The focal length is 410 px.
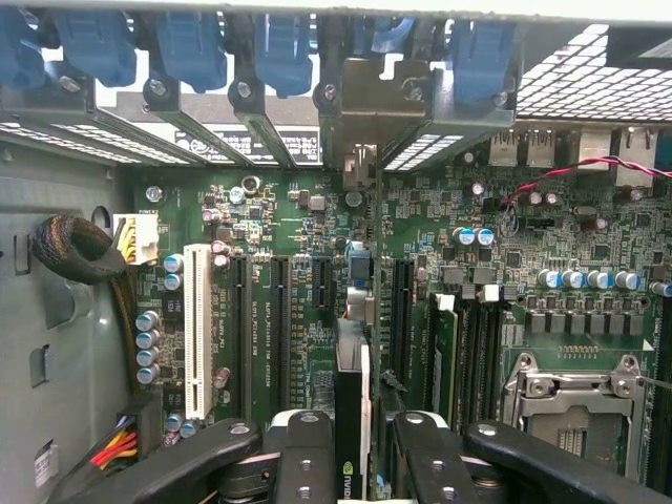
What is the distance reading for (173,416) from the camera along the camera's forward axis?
21.1 centimetres

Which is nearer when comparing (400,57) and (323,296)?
(400,57)

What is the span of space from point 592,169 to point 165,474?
197mm

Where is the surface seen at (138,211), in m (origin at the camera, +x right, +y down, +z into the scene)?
(-0.099, -0.023, 0.207)

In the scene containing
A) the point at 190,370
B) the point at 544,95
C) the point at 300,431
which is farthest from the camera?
the point at 190,370

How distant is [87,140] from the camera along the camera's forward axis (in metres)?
0.14

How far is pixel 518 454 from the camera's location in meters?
0.09

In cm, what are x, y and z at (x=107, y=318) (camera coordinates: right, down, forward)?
(-11.0, 3.0, 19.8)

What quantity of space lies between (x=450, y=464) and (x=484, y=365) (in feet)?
0.46

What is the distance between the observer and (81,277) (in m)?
0.15

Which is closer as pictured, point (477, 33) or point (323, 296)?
point (477, 33)

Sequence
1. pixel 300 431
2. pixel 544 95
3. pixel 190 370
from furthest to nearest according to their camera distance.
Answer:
pixel 190 370 > pixel 544 95 > pixel 300 431

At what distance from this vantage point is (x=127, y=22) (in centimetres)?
8.8

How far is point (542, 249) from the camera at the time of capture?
21.1 cm

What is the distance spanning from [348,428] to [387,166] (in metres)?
0.11

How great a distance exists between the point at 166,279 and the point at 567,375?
0.694ft

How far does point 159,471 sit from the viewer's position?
83 mm

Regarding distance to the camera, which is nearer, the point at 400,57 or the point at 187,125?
the point at 400,57

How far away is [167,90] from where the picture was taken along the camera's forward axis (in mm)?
97

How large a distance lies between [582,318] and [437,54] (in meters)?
0.17

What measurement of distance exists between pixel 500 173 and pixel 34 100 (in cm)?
18.7

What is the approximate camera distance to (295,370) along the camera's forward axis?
0.21 m

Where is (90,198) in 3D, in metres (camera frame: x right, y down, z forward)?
(-0.108, -0.026, 0.181)
